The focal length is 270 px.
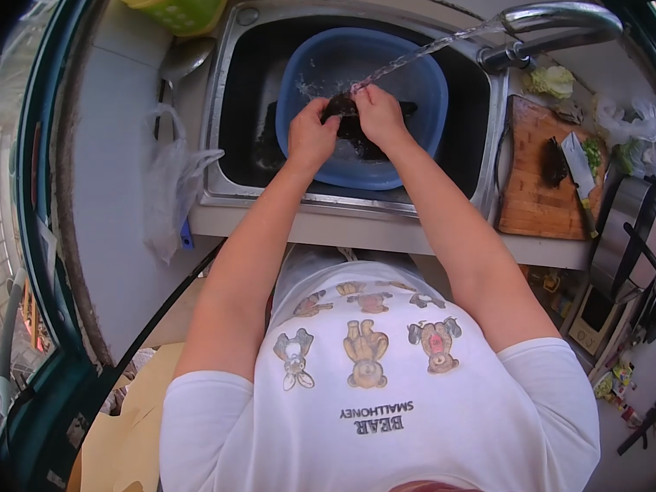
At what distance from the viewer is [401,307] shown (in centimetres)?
25.5

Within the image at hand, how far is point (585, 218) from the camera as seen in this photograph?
41.2cm

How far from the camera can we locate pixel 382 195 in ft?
1.69

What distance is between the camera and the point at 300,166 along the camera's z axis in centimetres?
33.6

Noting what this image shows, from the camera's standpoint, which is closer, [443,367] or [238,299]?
[443,367]

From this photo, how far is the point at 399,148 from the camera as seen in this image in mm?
328

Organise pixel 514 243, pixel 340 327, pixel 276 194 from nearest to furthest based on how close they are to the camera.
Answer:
pixel 340 327
pixel 276 194
pixel 514 243

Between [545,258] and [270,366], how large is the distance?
630 millimetres

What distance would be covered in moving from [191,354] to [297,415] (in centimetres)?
12.4

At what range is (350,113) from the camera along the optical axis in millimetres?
365

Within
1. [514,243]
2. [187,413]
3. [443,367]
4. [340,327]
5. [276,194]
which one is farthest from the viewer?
[514,243]

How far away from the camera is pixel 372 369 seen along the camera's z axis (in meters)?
0.21

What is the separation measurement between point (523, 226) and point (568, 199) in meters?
0.16

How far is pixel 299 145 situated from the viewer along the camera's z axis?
0.34m

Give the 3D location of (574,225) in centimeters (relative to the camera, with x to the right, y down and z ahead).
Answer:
(57.7, -5.6, 43.1)

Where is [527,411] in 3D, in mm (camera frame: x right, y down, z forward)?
(151, 129, 134)

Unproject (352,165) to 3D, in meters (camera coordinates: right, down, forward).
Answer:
(0.050, -0.172, 0.552)

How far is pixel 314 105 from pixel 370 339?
313 mm

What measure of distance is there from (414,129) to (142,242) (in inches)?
23.80

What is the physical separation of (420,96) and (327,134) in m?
0.29

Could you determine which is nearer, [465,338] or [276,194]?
[465,338]

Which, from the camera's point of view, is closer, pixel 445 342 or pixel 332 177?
pixel 445 342

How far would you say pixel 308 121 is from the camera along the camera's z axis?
33.7 centimetres
